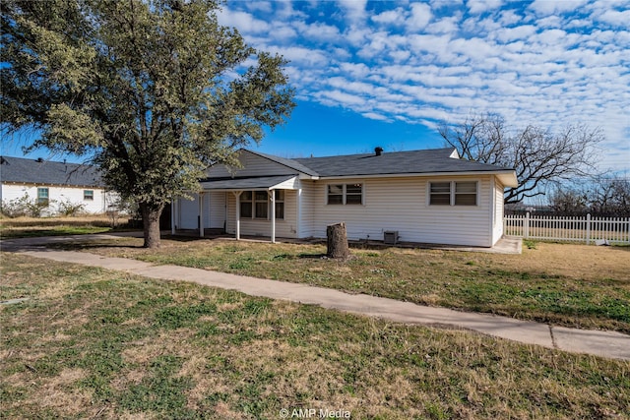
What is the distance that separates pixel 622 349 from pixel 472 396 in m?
2.24

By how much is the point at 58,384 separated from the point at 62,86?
999cm

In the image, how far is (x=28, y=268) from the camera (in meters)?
7.98

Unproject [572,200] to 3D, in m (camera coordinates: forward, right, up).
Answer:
(25.92, 19.83, 0.76)

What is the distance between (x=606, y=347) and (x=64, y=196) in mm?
37609

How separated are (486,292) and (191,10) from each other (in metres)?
10.9

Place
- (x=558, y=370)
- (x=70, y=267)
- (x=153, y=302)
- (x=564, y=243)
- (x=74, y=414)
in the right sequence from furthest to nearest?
(x=564, y=243), (x=70, y=267), (x=153, y=302), (x=558, y=370), (x=74, y=414)

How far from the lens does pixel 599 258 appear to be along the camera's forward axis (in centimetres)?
1030

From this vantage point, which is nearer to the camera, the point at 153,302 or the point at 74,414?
the point at 74,414

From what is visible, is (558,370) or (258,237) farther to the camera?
(258,237)

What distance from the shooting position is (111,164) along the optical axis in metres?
9.73

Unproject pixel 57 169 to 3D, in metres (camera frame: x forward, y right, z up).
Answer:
(32.31, -24.71, 3.87)

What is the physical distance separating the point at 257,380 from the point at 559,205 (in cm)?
3042

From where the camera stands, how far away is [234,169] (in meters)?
16.6

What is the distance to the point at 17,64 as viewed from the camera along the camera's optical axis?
378 inches

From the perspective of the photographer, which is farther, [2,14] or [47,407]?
[2,14]

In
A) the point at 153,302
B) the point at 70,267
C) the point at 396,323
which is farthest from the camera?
the point at 70,267

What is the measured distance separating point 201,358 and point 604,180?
30.8 metres

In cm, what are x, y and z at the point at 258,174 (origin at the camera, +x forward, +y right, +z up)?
(1570, -264, 165)

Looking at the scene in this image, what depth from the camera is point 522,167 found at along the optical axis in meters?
25.3

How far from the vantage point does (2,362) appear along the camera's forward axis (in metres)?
3.31

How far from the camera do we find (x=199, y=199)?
17000 mm

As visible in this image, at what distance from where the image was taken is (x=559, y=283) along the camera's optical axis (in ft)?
22.2
